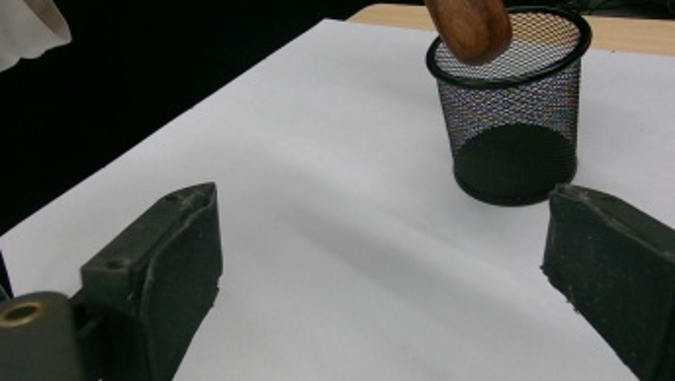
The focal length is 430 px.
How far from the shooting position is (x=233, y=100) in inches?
21.02

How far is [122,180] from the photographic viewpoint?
475mm

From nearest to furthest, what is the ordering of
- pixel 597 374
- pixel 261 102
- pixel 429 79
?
pixel 597 374, pixel 429 79, pixel 261 102

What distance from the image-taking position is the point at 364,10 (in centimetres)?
66.4

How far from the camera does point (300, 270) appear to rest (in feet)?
0.978

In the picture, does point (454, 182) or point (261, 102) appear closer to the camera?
point (454, 182)

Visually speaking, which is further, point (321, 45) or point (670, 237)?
point (321, 45)

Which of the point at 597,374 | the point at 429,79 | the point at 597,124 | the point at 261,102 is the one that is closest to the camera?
the point at 597,374

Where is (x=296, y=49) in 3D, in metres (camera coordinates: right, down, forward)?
(-0.058, -0.198, 0.594)

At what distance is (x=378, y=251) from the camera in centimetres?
28.8

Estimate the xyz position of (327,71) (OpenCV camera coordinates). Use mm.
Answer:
(-12, -145, 512)

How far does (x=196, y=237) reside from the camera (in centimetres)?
8.1

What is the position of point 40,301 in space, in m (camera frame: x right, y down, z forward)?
(-0.043, 0.016, 0.063)

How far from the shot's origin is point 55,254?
410 mm

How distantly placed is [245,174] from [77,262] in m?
0.170

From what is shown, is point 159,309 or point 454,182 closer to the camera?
point 159,309

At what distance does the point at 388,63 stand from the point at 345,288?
0.294 m

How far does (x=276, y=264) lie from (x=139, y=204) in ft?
0.656

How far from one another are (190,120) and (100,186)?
12.9 centimetres

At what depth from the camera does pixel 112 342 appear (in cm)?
6.7

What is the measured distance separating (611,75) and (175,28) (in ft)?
2.855

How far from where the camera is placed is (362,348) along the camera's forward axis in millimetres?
241

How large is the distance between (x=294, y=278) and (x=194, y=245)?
0.220m
